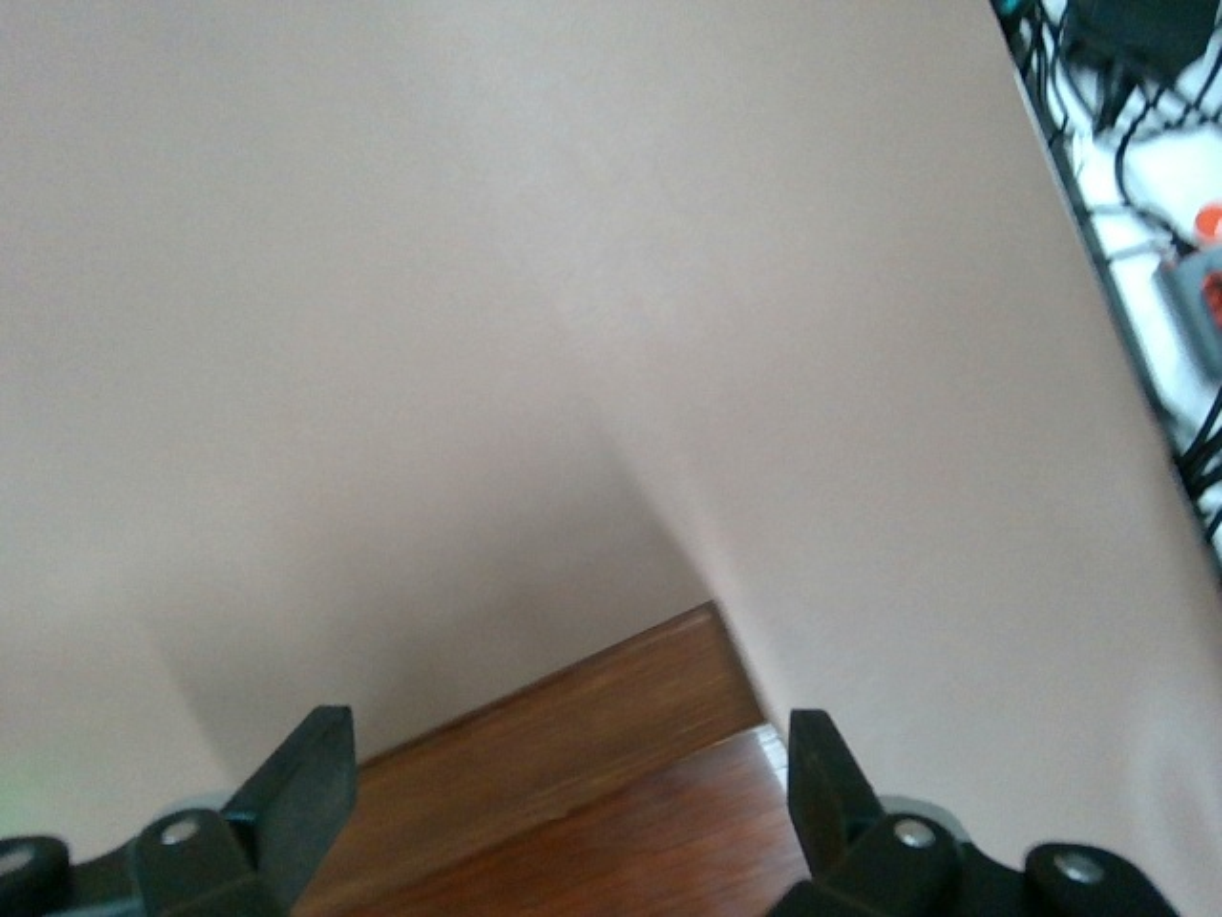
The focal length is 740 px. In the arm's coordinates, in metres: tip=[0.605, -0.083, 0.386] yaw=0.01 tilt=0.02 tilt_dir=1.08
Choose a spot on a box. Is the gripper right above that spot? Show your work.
Box: pixel (573, 765)
Spot straight below the gripper: (599, 512)
Gap right in the image ≈ -0.014 m
Gap up in the image ≈ -0.117 m
Image right, in the arm's axes = (cos(yaw), sin(yaw)) = (cos(0.01), sin(0.01)) = (1.000, 0.010)
Image up, in the arm's axes = (-sin(yaw), cos(yaw)) = (-0.010, 1.000)
Move = gap right * image right + gap up * image up = -0.014 * (1.000, 0.010) + (-0.117) * (-0.010, 1.000) = (-0.013, -0.117) m
New position = tip + move = (0.605, -0.083) + (-0.013, -0.117) = (0.592, -0.200) m
Length of the move = sqrt((-0.013)^2 + (-0.117)^2) = 0.118 m
Lined up (within 0.02 m)? 0.118 >= 0.02, so no
